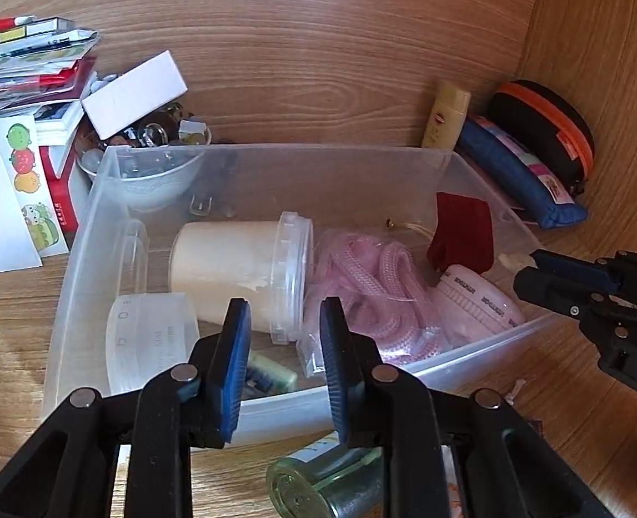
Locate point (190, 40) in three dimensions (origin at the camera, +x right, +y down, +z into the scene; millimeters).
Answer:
(-106, -184, 232)

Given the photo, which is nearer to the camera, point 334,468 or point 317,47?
point 334,468

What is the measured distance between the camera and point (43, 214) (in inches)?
6.97

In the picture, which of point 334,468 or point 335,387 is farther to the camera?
point 334,468

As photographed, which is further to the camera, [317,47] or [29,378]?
[317,47]

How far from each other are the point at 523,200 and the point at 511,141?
80mm

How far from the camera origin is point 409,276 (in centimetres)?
20.6

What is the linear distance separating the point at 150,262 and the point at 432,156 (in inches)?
8.84

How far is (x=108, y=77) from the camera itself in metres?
0.199

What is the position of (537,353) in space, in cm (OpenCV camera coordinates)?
(17.2, 7.8, 22.2)

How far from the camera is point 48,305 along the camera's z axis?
174 millimetres

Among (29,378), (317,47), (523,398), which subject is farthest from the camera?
(317,47)

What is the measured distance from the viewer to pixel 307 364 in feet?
0.488

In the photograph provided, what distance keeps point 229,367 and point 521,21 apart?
51.1 cm

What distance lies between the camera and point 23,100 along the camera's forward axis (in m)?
0.125

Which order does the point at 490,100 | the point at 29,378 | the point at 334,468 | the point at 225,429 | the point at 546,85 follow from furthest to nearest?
the point at 490,100, the point at 546,85, the point at 29,378, the point at 334,468, the point at 225,429

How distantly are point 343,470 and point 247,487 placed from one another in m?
0.058

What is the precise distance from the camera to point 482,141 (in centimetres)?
33.9

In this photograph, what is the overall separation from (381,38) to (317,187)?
7.54 inches

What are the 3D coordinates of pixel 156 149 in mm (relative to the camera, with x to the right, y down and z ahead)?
(-99, -66, 186)

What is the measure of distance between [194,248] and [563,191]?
371 millimetres

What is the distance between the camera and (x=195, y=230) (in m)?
0.167

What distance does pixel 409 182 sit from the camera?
0.265 metres
